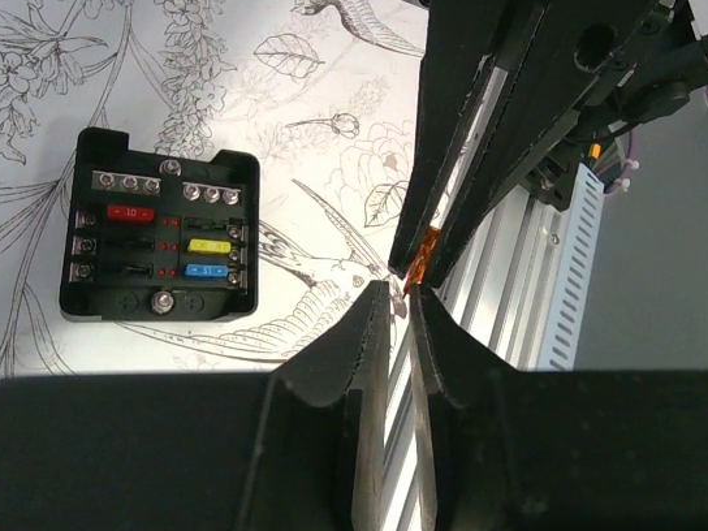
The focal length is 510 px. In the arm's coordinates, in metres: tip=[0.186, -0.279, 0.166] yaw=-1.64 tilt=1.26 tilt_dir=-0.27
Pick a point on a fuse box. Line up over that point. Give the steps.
Fuse box: at (162, 245)
Where the gripper would land: (235, 343)
Error right in the picture ~ -0.047 m
Error up in the picture ~ 0.042 m
Picture right, in the arm's axes = (cos(yaw), sin(yaw)) = (cos(-1.64), sin(-1.64)) = (-0.069, -0.998)
Picture up, in the arm's axes = (-sin(yaw), cos(yaw)) = (0.998, -0.069)
Move = error right * picture right + error up * picture up = -0.047 * (-0.069, -0.998) + 0.042 * (0.998, -0.069) = (0.045, 0.044) m
Target = tip + move = (0.186, -0.279) + (0.045, 0.044) = (0.231, -0.235) m
Distance to move = sqrt(0.045**2 + 0.044**2) = 0.063 m
Lined up to begin with (within 0.02 m)? 0.063 >= 0.02, so no
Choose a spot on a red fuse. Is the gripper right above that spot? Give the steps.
Red fuse: at (119, 212)
Where the gripper would land: (235, 343)
Error right in the picture ~ -0.068 m
Error up in the picture ~ 0.051 m
Picture right, in the arm's axes = (cos(yaw), sin(yaw)) = (cos(-1.64), sin(-1.64)) = (-0.069, -0.998)
Picture up, in the arm's axes = (-sin(yaw), cos(yaw)) = (0.998, -0.069)
Move = error right * picture right + error up * picture up = -0.068 * (-0.069, -0.998) + 0.051 * (0.998, -0.069) = (0.056, 0.064) m
Target = tip + move = (0.186, -0.279) + (0.056, 0.064) = (0.242, -0.215) m
Distance to move = sqrt(0.056**2 + 0.064**2) = 0.085 m
Lined up (within 0.02 m)? 0.085 >= 0.02, so no
